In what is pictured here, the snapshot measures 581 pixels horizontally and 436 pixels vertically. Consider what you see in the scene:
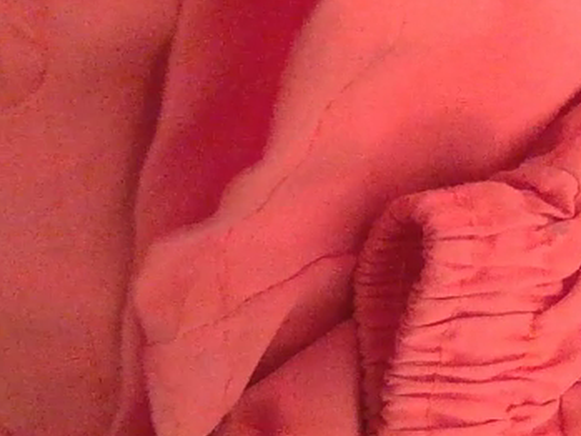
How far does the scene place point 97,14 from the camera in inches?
3.55

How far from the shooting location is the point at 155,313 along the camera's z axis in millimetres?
99

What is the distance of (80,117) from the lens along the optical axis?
9.4 cm

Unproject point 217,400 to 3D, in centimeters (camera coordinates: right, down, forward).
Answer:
(-1.2, 3.0, 10.8)

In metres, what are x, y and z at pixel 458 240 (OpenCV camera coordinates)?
(0.030, 0.004, 0.114)

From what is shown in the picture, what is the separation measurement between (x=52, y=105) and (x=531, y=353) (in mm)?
96

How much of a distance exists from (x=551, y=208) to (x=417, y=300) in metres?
0.034

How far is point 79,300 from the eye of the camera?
0.345ft

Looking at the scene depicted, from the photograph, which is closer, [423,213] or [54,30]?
[54,30]

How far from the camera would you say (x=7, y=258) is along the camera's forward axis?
9.6 centimetres

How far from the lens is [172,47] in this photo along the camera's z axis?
9.8cm

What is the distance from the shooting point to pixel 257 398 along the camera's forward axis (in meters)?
0.115

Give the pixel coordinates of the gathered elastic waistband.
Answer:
(480, 358)

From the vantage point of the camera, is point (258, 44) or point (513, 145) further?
point (513, 145)

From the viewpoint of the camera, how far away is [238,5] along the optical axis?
0.328ft

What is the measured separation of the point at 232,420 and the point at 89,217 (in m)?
0.043

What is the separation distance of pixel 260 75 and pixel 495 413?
0.077 meters
